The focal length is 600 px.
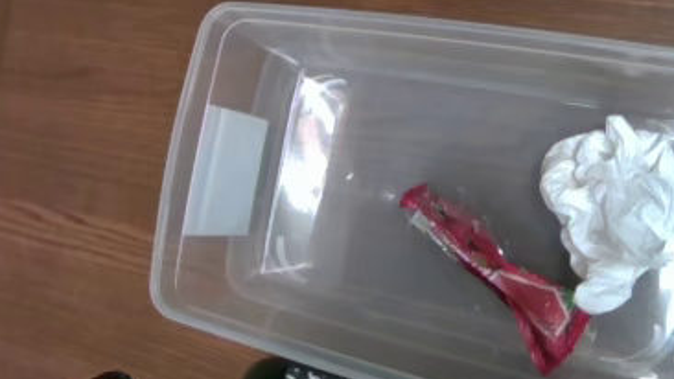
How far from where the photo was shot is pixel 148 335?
50.3cm

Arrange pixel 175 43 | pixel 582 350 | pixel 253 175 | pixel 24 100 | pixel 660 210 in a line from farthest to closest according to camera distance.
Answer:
pixel 24 100 > pixel 175 43 > pixel 253 175 > pixel 582 350 > pixel 660 210

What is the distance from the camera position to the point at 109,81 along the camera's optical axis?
538 millimetres

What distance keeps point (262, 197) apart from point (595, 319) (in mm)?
239

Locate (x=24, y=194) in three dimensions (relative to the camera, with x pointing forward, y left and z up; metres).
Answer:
(0.571, 0.270, -0.004)

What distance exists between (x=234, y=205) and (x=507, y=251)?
18.3 centimetres

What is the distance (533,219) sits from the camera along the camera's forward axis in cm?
36.9

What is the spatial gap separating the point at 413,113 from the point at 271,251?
0.143m

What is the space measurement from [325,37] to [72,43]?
11.70 inches

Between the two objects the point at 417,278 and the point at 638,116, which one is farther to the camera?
the point at 417,278

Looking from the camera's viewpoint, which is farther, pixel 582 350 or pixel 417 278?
pixel 417 278

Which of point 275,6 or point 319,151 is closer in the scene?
point 275,6

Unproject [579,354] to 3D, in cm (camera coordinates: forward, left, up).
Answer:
(35.0, -14.9, -10.2)

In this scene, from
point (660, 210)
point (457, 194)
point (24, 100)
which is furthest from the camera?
point (24, 100)

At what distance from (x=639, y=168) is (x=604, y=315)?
98 mm

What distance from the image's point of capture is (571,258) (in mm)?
326

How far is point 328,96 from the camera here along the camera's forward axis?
0.434 meters

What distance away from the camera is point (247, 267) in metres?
0.439

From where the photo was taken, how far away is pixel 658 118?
13.04 inches

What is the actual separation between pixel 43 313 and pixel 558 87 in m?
0.467

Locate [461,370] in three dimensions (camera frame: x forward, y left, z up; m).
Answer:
(0.369, -0.079, -0.114)

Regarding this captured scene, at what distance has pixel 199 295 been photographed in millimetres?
388

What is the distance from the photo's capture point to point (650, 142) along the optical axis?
1.008 feet
